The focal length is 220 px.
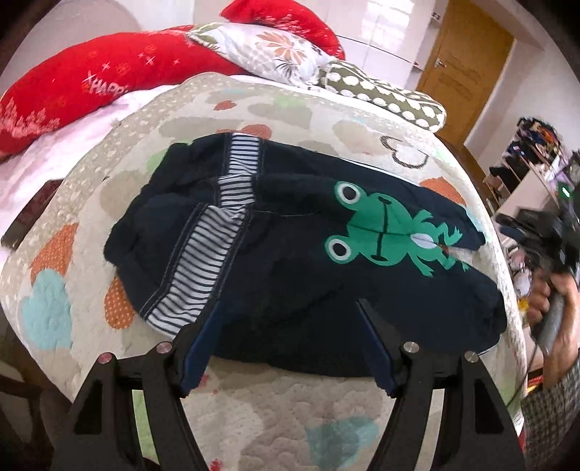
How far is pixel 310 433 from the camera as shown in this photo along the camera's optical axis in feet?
0.403

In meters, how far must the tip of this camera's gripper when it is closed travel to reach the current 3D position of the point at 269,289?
0.052

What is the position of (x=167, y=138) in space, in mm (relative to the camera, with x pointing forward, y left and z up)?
(300, 198, 173)

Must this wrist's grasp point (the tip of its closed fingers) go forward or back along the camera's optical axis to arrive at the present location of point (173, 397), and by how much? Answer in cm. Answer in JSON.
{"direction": "back", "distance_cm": 8.2}

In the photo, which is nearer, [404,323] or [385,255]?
[404,323]

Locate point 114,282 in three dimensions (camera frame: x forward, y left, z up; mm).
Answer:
(160, 163, -36)

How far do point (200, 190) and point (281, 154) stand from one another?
109 millimetres

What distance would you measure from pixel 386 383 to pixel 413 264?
19.0cm

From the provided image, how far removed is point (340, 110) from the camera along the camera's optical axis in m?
0.474

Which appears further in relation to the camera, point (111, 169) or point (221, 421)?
point (111, 169)

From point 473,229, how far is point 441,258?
10.7cm

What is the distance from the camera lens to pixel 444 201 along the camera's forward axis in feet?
0.919

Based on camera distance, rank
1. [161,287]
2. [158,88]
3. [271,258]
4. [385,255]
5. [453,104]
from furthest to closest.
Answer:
[453,104] > [158,88] > [385,255] > [271,258] > [161,287]

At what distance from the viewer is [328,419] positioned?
131mm

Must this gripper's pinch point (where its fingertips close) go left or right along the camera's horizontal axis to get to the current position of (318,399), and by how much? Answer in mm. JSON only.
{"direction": "right", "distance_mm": 24}

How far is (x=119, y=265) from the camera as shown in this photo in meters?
0.147

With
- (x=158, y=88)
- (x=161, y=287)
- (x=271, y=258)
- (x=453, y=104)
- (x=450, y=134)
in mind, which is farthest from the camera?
(x=450, y=134)

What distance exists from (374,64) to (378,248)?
2113mm

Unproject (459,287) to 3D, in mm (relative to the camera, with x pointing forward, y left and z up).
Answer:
(205, -206, -53)

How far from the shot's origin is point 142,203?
0.178 meters

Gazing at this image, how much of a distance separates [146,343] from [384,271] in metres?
0.230

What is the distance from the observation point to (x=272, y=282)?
0.606ft

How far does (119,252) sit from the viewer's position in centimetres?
15.1

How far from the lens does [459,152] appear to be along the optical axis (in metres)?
2.148

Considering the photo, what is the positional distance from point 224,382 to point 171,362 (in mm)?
95

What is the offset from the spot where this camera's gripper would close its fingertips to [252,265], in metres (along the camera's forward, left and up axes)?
(0.058, 0.030, 0.016)

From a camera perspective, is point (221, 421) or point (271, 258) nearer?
point (221, 421)
